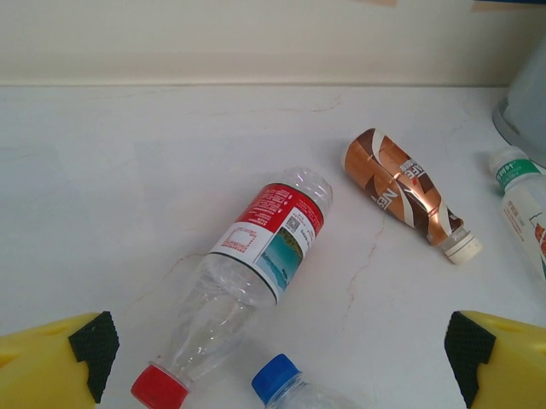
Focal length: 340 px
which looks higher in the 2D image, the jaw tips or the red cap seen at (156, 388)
the jaw tips
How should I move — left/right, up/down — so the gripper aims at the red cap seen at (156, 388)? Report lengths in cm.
left 7.2 and down 11.3
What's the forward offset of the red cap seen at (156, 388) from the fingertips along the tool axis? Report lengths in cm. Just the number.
6.1
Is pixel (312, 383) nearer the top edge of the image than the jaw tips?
no
